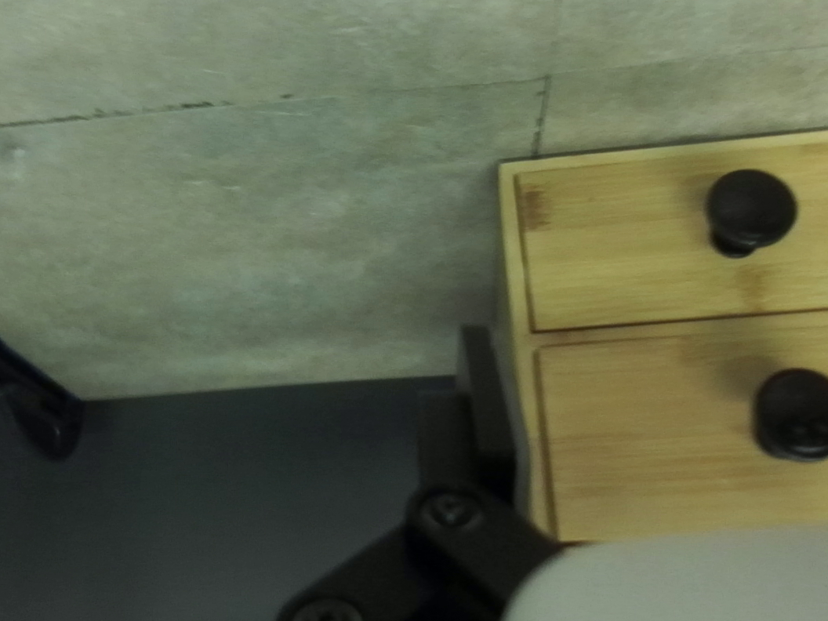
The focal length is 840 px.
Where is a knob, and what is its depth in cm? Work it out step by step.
Pixel: (802, 412)
Edge pixels: (804, 369), (804, 461)
Span in the image = 461 − 369 = 92 px
Actual span ≈ 2.9 cm
Depth = focal length × actual span / span in the image = 840 × 2.9 / 92 = 26.5 cm
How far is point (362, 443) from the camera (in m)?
0.594
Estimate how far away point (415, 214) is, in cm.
38.5
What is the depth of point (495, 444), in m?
0.113
